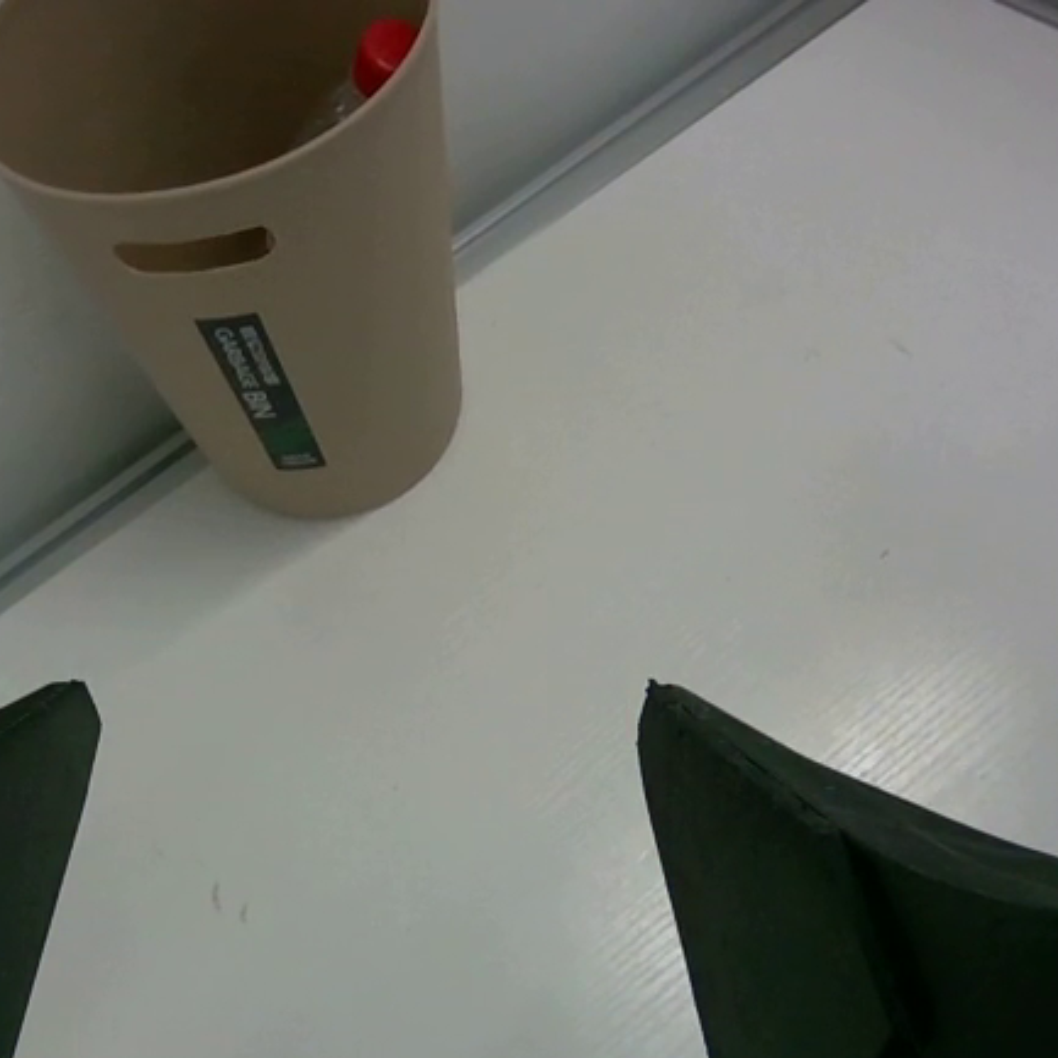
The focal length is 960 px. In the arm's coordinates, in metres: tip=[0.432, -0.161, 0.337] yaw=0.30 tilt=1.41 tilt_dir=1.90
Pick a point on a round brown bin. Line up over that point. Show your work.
Round brown bin: at (279, 287)
Where the gripper would land: (523, 996)
Error right in the image ≈ -0.061 m
Error up in the image ≈ 0.231 m
Image right, in the arm's axes = (cos(yaw), sin(yaw)) = (cos(0.30), sin(0.30)) = (0.955, 0.296)
Image up, in the arm's axes = (-sin(yaw), cos(yaw)) = (-0.296, 0.955)
Move = error right × image right + error up × image up = -0.061 × (0.955, 0.296) + 0.231 × (-0.296, 0.955) = (-0.127, 0.203) m
Goal = tip + move = (0.432, -0.161) + (-0.127, 0.203) = (0.305, 0.042) m
Distance to move = √((-0.127)² + 0.203²) = 0.239 m
Lined up before the move (within 0.02 m)? 0.239 ≥ 0.02, so no
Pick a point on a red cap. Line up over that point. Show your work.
Red cap: at (387, 37)
Where the gripper would land: (523, 996)
Error right in the image ≈ -0.012 m
Error up in the image ≈ 0.331 m
Image right, in the arm's axes = (cos(yaw), sin(yaw)) = (cos(0.30), sin(0.30)) = (0.955, 0.296)
Image up, in the arm's axes = (-sin(yaw), cos(yaw)) = (-0.296, 0.955)
Move = error right × image right + error up × image up = -0.012 × (0.955, 0.296) + 0.331 × (-0.296, 0.955) = (-0.109, 0.313) m
Goal = tip + move = (0.432, -0.161) + (-0.109, 0.313) = (0.323, 0.152) m
Distance to move = √((-0.109)² + 0.313²) = 0.331 m
Lined up before the move (within 0.02 m)? 0.331 ≥ 0.02, so no
